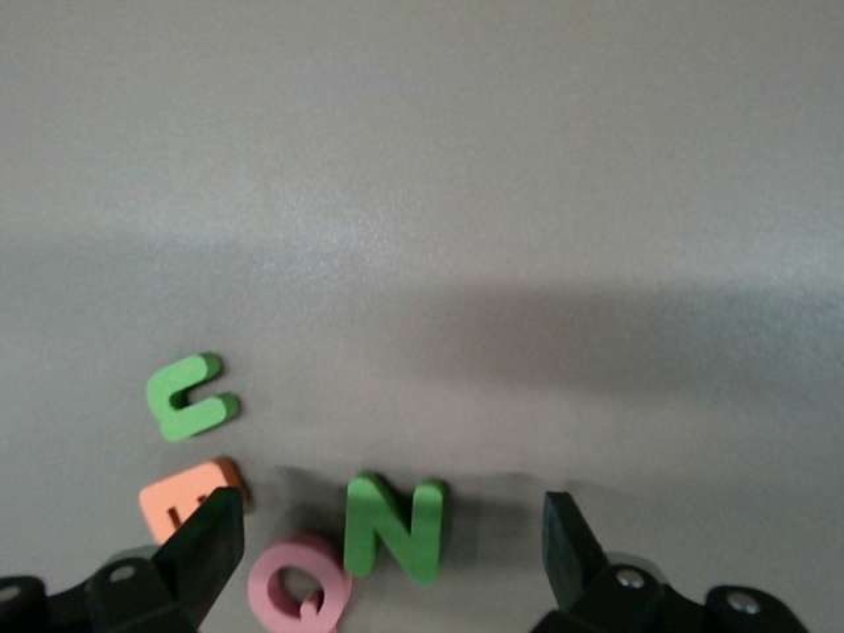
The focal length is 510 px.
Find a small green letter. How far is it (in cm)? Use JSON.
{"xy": [373, 514], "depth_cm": 15.6}
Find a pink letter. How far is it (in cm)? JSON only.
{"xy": [306, 553], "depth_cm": 16.0}
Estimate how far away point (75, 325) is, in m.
0.172
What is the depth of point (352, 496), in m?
0.156
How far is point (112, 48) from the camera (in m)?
0.163
